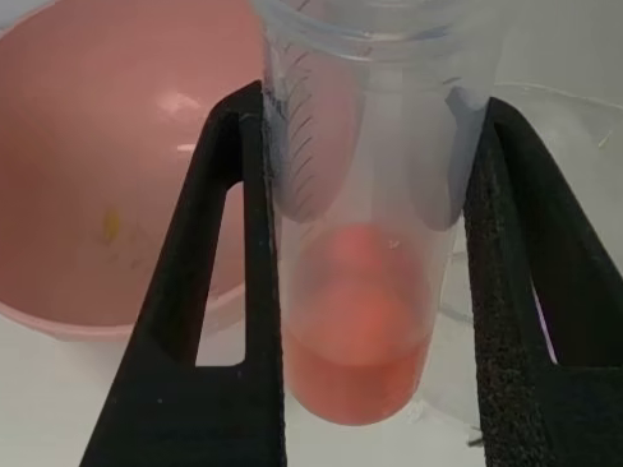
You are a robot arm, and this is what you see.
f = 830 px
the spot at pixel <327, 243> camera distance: 0.120 m
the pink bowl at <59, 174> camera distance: 0.340 m
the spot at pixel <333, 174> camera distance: 0.110 m
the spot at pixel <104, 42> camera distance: 0.332 m
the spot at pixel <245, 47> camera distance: 0.325 m
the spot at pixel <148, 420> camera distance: 0.077 m
